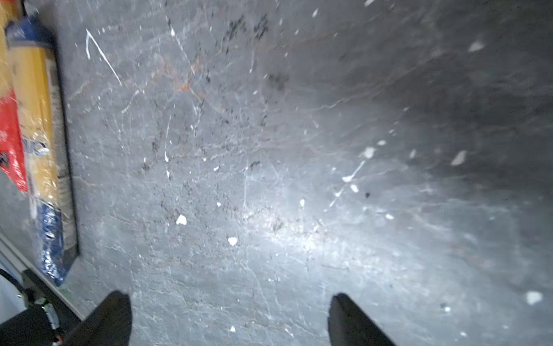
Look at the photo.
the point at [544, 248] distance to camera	14cm
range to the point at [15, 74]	25cm
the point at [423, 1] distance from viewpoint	13cm
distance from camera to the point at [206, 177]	21cm
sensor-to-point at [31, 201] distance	28cm
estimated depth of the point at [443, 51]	13cm
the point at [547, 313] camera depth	14cm
